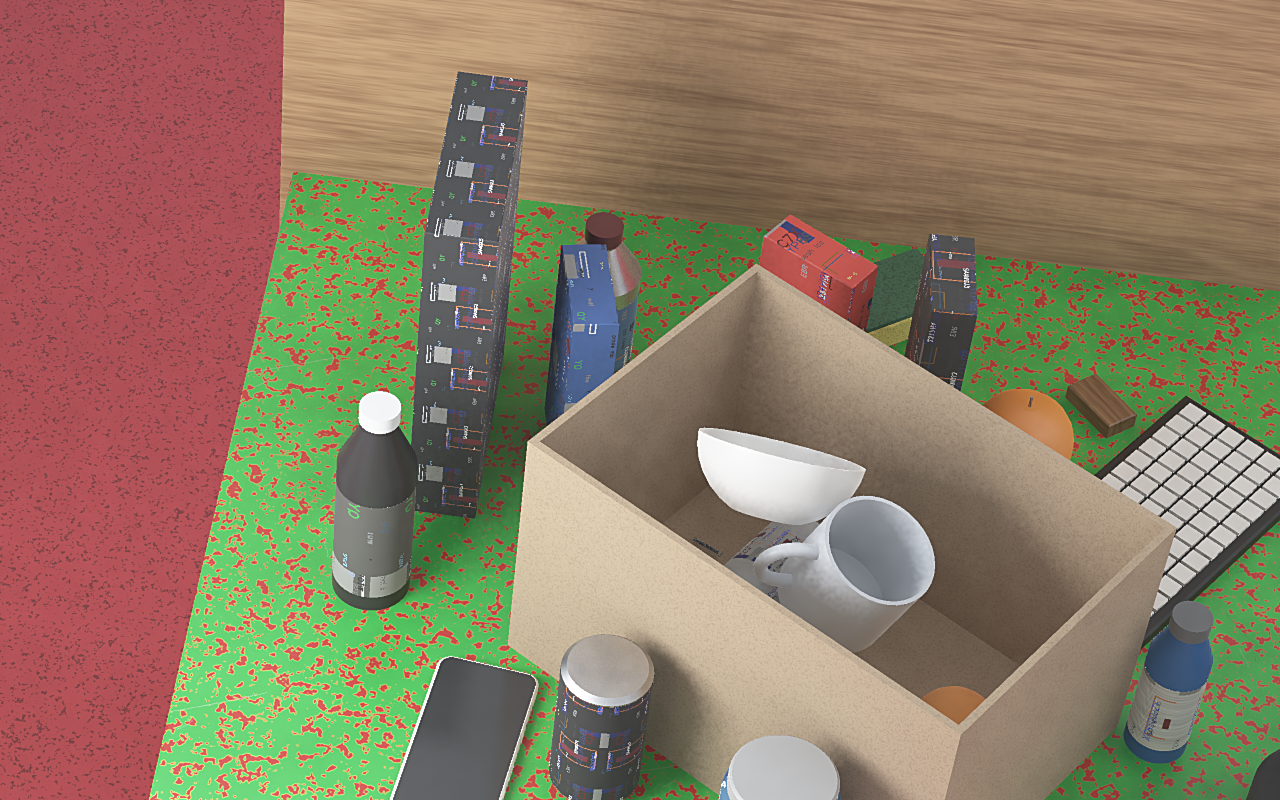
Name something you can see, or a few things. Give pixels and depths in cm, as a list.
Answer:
- mug (853, 571): 250.1 cm
- can (601, 718): 240.3 cm

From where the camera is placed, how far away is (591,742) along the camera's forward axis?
95.38 inches

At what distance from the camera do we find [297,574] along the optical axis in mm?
2610

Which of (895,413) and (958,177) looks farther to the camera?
(958,177)

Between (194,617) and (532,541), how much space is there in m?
0.28

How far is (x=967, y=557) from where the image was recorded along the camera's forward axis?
8.470ft

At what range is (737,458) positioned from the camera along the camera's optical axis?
2410mm

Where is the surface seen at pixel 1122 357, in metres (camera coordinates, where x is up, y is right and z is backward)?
(0.035, 0.401, -2.860)

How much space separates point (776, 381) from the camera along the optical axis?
8.604ft

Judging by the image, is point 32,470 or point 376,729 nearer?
point 376,729

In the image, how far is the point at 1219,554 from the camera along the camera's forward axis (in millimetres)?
2693

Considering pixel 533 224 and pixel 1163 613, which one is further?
pixel 533 224

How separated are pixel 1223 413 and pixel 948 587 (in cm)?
34.7

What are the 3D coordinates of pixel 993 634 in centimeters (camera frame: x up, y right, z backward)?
(-17.8, 26.8, -260.9)

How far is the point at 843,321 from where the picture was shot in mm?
2539

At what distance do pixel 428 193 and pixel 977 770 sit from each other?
2.716 feet

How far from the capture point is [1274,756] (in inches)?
99.42

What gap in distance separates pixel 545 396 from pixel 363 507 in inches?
11.66
